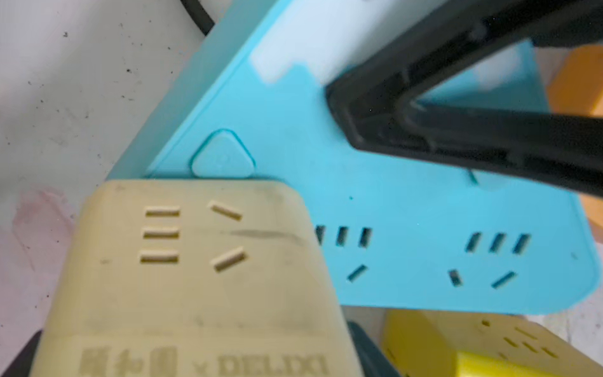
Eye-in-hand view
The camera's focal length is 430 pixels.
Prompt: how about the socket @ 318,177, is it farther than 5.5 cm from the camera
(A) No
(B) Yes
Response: B

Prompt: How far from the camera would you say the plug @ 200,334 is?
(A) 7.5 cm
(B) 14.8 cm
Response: A

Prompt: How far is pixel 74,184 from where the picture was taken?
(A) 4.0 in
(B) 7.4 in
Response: B

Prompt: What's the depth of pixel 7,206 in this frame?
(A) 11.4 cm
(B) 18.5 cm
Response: B

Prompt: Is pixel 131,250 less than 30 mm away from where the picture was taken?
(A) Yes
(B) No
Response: B

